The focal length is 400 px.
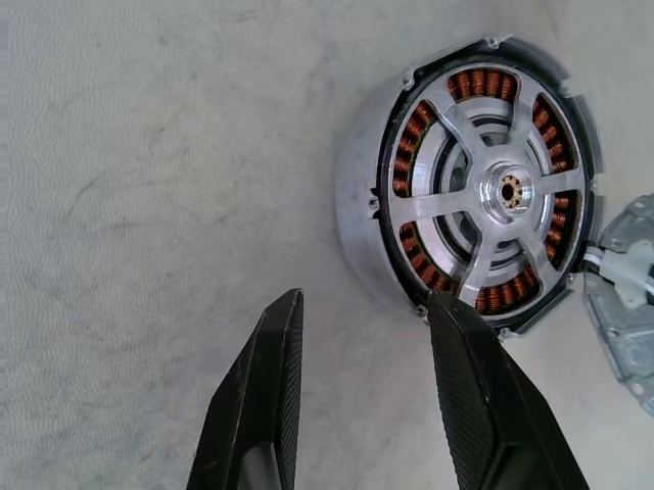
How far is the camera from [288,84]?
0.430 ft

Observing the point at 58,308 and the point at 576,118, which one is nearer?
the point at 58,308

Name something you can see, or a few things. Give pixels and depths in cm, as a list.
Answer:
- shiny spoked rotor (506,193): 12.8 cm
- motor housing (368,204): 11.7 cm

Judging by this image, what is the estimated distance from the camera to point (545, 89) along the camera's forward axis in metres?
0.131

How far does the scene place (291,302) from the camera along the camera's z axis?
9.0 centimetres

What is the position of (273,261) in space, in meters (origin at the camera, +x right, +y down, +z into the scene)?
(-0.016, 0.006, 0.130)

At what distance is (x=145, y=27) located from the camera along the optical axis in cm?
11.3

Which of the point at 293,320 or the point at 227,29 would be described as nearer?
the point at 293,320

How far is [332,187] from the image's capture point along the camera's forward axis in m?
0.138

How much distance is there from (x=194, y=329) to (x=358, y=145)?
74 millimetres

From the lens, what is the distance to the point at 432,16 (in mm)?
155

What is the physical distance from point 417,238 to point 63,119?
0.338 feet

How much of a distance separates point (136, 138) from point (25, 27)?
1.41 inches

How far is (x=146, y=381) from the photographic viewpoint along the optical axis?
0.376ft

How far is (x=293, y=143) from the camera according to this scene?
0.132 m

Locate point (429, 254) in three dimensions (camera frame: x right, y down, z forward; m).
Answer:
(0.033, 0.004, 0.125)

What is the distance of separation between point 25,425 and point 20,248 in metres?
0.046

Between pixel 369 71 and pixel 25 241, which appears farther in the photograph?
pixel 369 71
